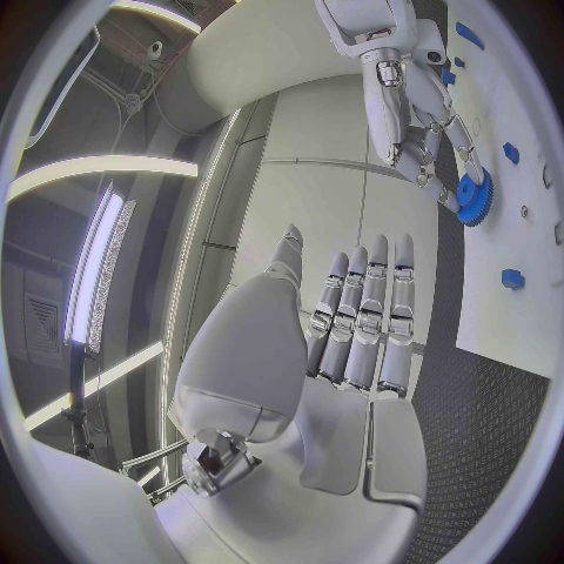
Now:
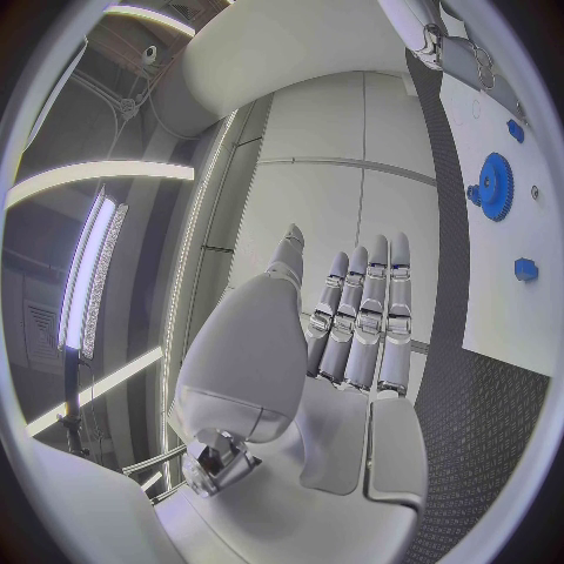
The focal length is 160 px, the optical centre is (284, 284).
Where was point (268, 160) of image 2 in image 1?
[271, 159]
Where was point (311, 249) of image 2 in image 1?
[310, 249]
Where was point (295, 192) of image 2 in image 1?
[298, 192]
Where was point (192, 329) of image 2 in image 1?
[192, 325]
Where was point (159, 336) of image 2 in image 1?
[159, 332]
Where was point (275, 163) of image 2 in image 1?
[278, 163]
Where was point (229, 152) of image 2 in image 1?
[232, 149]
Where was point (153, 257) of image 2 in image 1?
[155, 253]
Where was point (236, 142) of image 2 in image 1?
[240, 140]
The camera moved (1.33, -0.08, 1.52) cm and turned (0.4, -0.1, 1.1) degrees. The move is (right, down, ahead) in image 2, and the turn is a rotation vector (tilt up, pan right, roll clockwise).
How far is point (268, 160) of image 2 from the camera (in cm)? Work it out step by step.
Match in image 1: (271, 159)
Lens distortion: too large to triangulate
Depth ≈ 116.3 cm
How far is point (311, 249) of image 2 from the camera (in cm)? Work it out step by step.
Match in image 1: (310, 249)
Lens distortion: too large to triangulate
Depth ≈ 94.8 cm
